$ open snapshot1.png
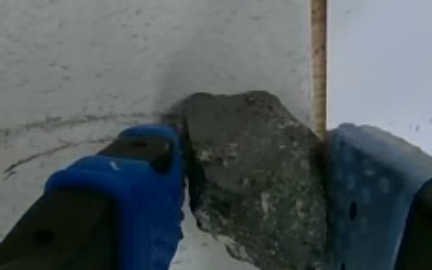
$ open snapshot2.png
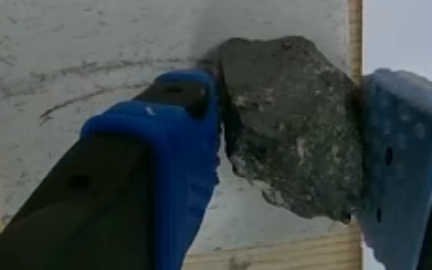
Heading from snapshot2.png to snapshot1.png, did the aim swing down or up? Up
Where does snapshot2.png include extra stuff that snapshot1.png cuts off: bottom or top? Bottom
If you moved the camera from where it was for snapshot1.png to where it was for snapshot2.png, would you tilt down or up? Down
